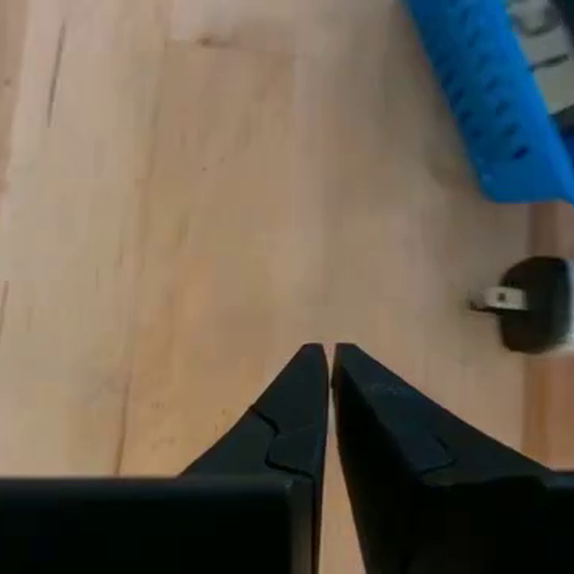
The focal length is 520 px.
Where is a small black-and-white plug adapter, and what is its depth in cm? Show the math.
Location: (566, 308)
Opposite edges: (562, 354), (567, 258)
Span in the image = sqrt((567 - 562)^2 + (354 - 258)^2) = 96 px
Physical span ≈ 3.0 cm
Distance = focal length * physical span / span in the image = 520 * 3.0 / 96 = 16.2 cm
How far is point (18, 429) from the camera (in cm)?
16.2
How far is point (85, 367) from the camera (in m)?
0.166
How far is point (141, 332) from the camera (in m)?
0.169
